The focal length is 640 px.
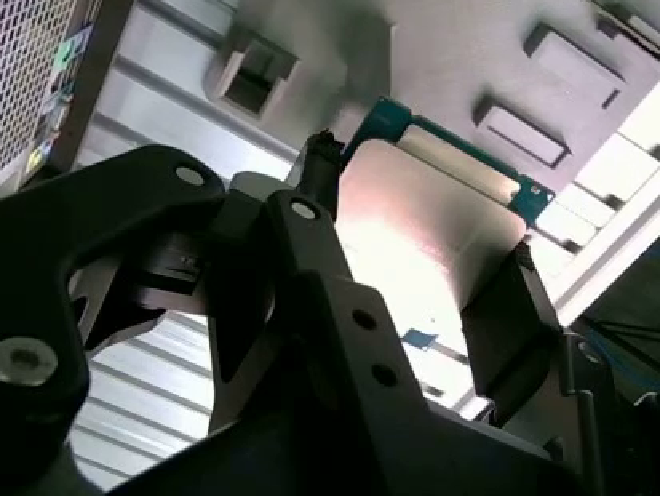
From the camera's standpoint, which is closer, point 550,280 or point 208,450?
point 208,450

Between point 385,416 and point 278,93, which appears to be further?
point 278,93

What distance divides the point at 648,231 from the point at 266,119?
0.253 metres

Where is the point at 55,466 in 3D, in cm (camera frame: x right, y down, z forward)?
(-3.0, 2.4, 6.8)

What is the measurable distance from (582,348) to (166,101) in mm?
300

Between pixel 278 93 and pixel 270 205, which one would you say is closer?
pixel 270 205

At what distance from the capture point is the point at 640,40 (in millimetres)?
314

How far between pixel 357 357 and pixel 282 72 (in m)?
0.279

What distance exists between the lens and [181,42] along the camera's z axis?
1.143 ft

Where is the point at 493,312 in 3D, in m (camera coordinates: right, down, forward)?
(0.040, 0.016, 0.154)

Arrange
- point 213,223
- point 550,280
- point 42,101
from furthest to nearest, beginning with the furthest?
point 550,280 > point 42,101 > point 213,223

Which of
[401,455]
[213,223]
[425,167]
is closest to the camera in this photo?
[401,455]

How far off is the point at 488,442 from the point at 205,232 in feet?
0.190

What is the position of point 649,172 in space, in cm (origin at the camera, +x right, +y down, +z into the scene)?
(19.5, -4.6, 37.8)

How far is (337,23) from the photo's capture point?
1.111 feet

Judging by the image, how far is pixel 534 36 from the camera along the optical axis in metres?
0.335

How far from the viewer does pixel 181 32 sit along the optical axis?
1.135ft

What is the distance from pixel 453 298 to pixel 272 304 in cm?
6.9

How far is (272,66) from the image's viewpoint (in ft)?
1.128

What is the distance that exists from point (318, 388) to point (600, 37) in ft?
1.036

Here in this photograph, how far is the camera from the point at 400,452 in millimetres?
72

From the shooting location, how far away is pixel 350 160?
161mm

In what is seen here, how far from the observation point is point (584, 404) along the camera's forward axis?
0.101 meters
